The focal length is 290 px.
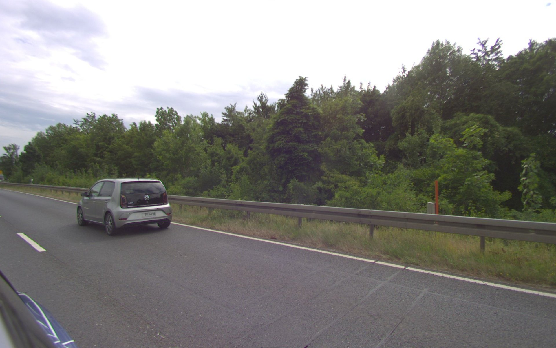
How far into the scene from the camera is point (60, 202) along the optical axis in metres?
17.9

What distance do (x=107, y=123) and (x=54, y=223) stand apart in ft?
129

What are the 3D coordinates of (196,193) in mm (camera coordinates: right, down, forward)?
(-1981, 513, 7382)

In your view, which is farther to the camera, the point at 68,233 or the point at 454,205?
the point at 454,205

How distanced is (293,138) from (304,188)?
238 centimetres

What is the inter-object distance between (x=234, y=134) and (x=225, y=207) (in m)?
23.6

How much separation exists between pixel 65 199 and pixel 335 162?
18.1 m

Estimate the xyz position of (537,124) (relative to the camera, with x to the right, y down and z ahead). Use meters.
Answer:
(18.44, -3.26, 20.21)

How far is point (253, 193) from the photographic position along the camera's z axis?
12066mm

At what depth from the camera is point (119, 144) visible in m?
37.4

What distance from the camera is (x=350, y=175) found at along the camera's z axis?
12.2 m

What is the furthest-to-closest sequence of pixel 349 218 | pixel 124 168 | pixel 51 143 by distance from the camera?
pixel 51 143 → pixel 124 168 → pixel 349 218

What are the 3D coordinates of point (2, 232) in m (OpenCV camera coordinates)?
(-7.58, 1.60, 8.06)

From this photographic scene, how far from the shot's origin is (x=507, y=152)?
20291mm

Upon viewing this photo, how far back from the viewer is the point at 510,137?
18.5 meters

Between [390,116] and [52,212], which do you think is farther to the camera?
[390,116]

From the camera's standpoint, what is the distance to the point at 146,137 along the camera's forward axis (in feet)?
118

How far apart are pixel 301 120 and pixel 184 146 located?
378 inches

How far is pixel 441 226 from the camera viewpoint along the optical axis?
5.13 metres

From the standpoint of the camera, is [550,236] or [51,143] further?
[51,143]

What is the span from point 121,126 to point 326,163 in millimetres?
40937

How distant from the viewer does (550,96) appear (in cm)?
2253

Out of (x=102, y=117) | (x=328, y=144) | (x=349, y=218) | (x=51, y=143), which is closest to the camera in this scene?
(x=349, y=218)
